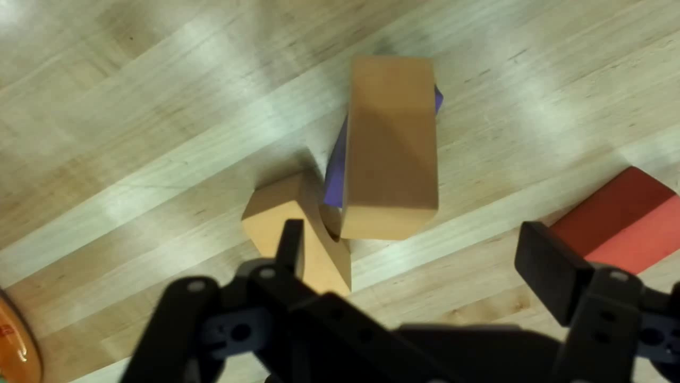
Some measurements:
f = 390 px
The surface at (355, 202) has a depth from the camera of 6.2 inches.
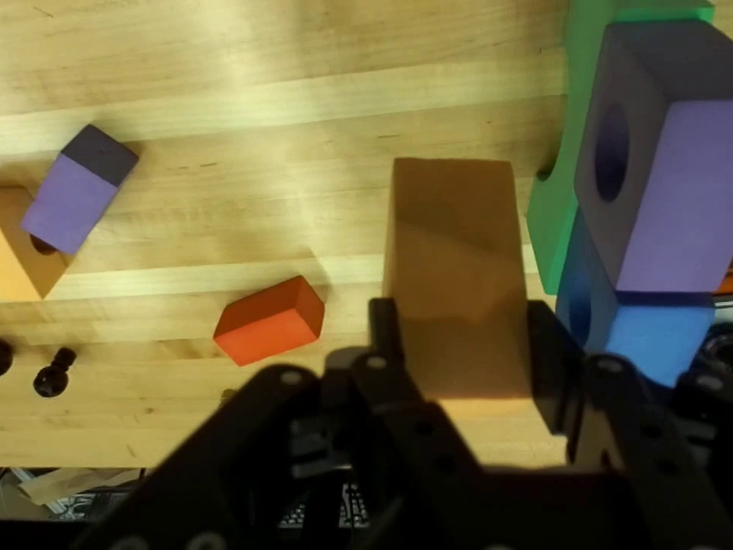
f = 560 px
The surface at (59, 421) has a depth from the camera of 23.1 inches.
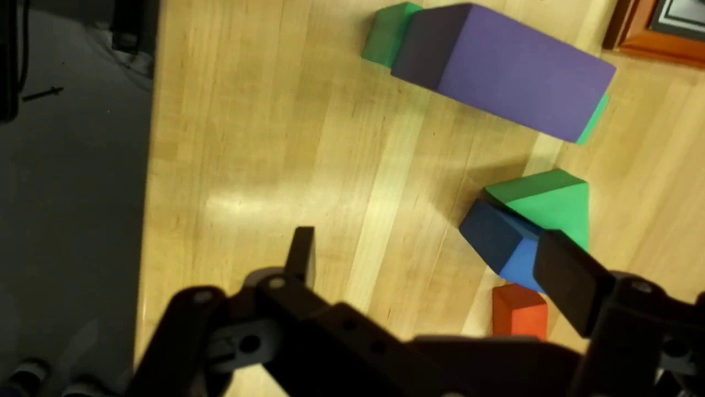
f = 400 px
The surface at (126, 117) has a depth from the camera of 44.9 inches.
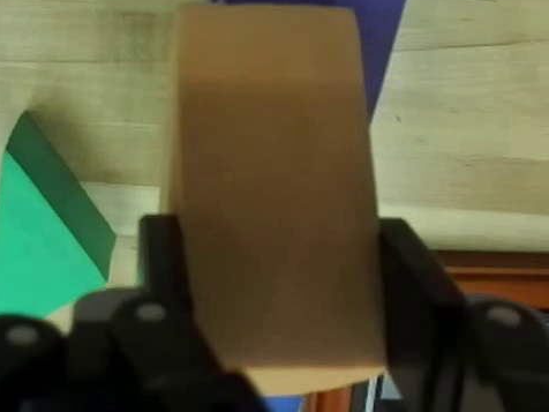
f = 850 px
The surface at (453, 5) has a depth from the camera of 13.3 inches.
